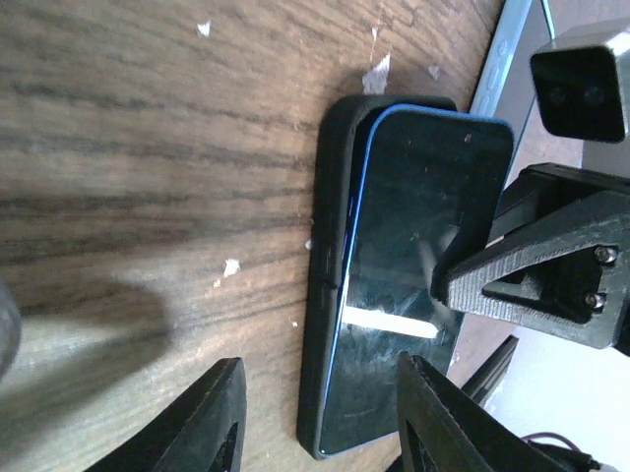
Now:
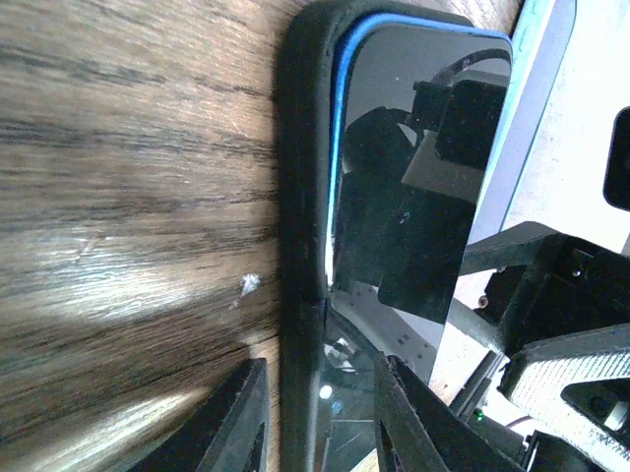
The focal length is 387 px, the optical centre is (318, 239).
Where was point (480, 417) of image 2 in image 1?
hidden
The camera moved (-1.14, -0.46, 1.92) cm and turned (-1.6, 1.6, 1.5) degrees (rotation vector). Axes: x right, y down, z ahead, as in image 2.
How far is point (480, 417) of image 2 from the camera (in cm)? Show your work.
Match in image 1: hidden, so can't triangulate
Depth: about 46.5 cm
